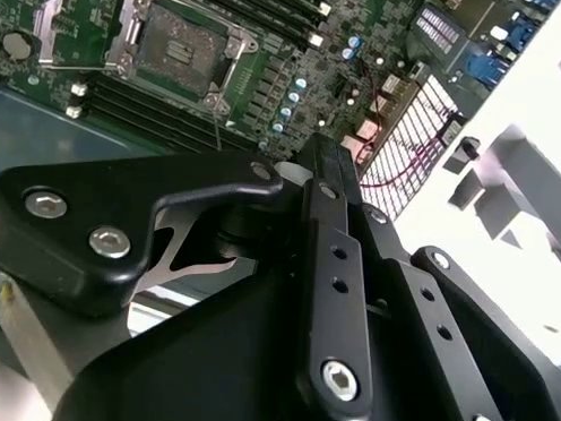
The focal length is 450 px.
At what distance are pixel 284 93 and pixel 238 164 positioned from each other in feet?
0.822

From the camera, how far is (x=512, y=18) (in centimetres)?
20.8

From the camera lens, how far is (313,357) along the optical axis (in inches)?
2.57

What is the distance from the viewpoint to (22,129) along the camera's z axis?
334 millimetres

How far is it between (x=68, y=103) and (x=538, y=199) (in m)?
0.369

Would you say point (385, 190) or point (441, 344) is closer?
point (441, 344)

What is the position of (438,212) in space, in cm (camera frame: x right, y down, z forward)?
(7.9, 0.1, 22.5)

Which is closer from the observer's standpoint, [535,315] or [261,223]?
[261,223]

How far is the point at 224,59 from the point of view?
13.17 inches

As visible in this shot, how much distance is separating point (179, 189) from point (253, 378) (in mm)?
43

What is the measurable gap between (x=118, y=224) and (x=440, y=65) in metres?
0.212

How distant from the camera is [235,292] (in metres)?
0.081

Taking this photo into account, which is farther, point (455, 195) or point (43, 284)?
point (455, 195)

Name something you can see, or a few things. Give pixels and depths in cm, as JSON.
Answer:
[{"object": "socket", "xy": [174, 41], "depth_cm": 32.9}]

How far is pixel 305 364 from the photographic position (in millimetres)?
64

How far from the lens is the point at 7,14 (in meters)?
0.328

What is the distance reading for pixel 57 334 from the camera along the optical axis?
0.222ft

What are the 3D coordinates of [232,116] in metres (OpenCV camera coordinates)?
(-0.039, -0.076, 0.362)
